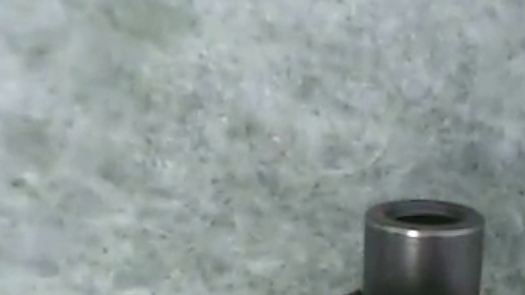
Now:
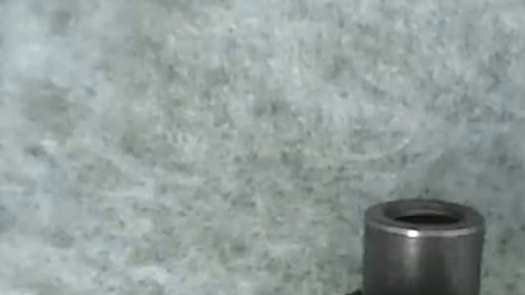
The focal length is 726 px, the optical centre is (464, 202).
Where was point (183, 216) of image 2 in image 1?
[164, 239]
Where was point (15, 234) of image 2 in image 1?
[2, 265]
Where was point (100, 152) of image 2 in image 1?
[80, 181]
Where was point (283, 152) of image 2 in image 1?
[259, 172]
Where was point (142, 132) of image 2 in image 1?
[121, 160]
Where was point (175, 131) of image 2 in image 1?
[153, 157]
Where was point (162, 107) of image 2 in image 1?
[139, 134]
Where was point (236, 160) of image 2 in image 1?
[214, 182]
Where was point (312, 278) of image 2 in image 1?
[293, 292]
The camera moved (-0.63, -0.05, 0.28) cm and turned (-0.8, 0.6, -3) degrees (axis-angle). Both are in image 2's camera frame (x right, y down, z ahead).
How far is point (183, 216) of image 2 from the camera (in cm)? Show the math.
Same point in image 1: (164, 239)
Lens distortion: small
With the camera's turn undone = (164, 239) rotated by (0.8, -0.6, 3) degrees = (154, 213)
Shift in x = 154 - 183 = -29 px
Pixels from centre = 154 - 464 = -310 px
Depth = (focal length * move right - pixels from centre * move ahead) / shift = (726 * (-0.63) - (-310) * 0.28) / (-29) = (-457.38 - (-86.8)) / (-29) = -370.58 / (-29) = 12.8 cm
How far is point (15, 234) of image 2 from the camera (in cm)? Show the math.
Same point in image 1: (2, 265)
Lens distortion: small
With the camera's turn undone = (2, 265) rotated by (0.8, -0.6, 3) degrees = (-11, 231)
Shift in x = -11 - 15 = -26 px
Pixels from centre = -11 - 464 = -475 px
Depth = (focal length * move right - pixels from centre * move ahead) / shift = (726 * (-0.63) - (-475) * 0.28) / (-26) = (-457.38 - (-133)) / (-26) = -324.38 / (-26) = 12.5 cm
